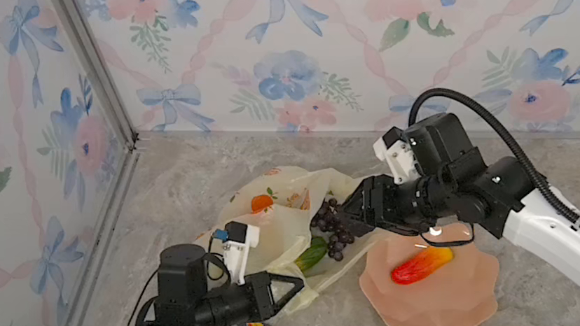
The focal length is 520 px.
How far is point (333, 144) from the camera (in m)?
1.234
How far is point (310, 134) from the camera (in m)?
1.275
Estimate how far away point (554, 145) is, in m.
1.241
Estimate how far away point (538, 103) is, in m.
1.229
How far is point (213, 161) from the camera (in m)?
1.201
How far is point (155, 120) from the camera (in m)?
1.263
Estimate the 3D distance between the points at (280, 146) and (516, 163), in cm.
73.8
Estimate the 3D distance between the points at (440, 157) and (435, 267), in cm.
40.8
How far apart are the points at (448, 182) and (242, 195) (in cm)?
48.9
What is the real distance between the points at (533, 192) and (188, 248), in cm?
43.7
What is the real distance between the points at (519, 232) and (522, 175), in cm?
6.5
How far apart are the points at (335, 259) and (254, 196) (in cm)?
20.0
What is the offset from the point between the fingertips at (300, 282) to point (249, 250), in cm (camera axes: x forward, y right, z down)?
-5.3, -7.0, -5.5
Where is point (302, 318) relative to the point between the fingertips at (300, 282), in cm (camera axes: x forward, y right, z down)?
13.3, -0.9, 8.9
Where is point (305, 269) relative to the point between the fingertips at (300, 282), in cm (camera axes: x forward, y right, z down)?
18.5, -0.8, 0.9
